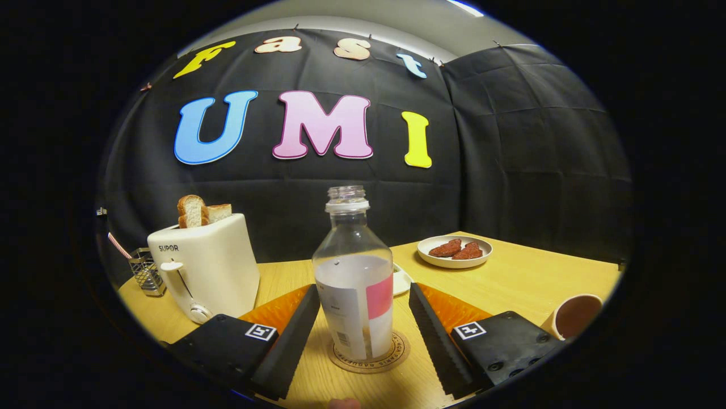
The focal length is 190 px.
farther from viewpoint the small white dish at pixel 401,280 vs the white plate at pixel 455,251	the white plate
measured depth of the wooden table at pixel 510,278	276 mm
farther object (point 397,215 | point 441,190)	point 441,190
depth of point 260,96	436 mm
